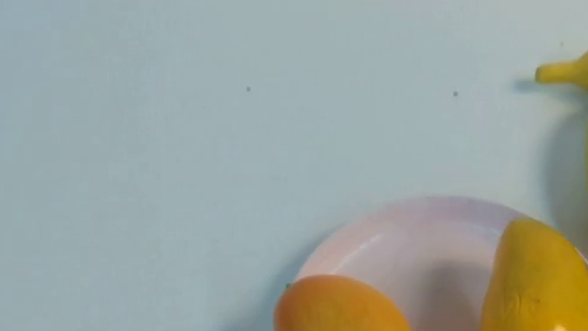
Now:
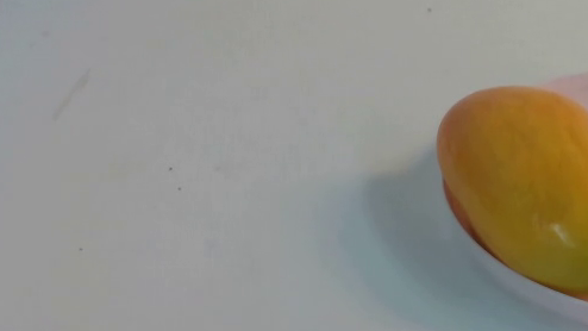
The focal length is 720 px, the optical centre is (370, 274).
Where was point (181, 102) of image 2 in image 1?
[28, 247]
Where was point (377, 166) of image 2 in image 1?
[226, 313]
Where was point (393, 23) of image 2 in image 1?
[216, 114]
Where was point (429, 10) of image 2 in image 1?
[247, 92]
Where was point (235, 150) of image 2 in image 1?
[92, 307]
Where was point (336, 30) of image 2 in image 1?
[162, 128]
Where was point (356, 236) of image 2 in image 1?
out of view
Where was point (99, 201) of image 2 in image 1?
out of view
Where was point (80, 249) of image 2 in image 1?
out of view
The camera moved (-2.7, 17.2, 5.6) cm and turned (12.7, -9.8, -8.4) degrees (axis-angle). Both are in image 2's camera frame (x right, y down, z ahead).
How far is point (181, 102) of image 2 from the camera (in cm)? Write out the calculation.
Match in image 1: (28, 247)
Lens distortion: small
With the camera's turn undone = (28, 247) rotated by (-12.7, 9.8, 8.4) degrees = (162, 366)
Disparity in y = 366 − 102 = 264 px
Pixels from centre = 366 − 274 = 92 px
Depth = (focal length × move down − pixels from centre × move ahead) / disparity = (720 × 17.2 − 92 × 5.6) / 264 = (12384 − 515.2) / 264 = 11868.8 / 264 = 45.0 cm
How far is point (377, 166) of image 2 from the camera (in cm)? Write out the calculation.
Match in image 1: (226, 313)
Lens distortion: small
With the camera's turn undone = (226, 313) rotated by (-12.7, 9.8, 8.4) degrees = (332, 462)
Disparity in y = 462 − 166 = 296 px
Pixels from centre = 462 − 274 = 188 px
Depth = (focal length × move down − pixels from centre × move ahead) / disparity = (720 × 17.2 − 188 × 5.6) / 296 = (12384 − 1052.8) / 296 = 11331.2 / 296 = 38.3 cm
